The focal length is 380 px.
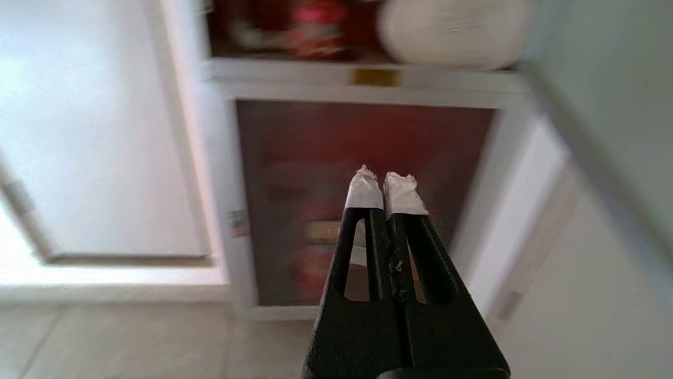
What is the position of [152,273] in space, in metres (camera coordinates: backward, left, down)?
(-1.352, 0.644, 0.293)

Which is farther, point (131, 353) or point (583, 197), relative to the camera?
point (131, 353)

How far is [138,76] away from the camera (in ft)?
3.17

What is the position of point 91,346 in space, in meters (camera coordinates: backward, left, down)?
(-1.284, 0.819, 0.525)

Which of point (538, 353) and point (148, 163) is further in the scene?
point (148, 163)

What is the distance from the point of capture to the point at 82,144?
1.07m

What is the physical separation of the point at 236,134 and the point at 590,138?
2.132 feet

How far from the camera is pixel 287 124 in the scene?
813 mm

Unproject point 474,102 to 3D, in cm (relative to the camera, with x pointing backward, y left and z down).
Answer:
(-79.3, -28.9, -18.3)

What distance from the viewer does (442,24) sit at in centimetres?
73.9

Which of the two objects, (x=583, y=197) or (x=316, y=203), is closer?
(x=583, y=197)

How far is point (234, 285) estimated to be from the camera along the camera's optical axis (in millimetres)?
1104

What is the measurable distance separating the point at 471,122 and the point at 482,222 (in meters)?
0.31

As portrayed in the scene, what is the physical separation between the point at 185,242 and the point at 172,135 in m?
0.41

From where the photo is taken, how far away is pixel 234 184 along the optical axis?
897 mm

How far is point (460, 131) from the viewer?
2.743 feet

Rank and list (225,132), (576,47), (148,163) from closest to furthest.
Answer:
(576,47) < (225,132) < (148,163)

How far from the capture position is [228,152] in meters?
0.85

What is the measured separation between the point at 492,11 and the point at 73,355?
1.55m

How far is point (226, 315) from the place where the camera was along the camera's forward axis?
1.42 m

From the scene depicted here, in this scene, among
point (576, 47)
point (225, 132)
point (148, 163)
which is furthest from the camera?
point (148, 163)

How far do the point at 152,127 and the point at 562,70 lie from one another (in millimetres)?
973

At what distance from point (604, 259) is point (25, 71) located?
1328 millimetres
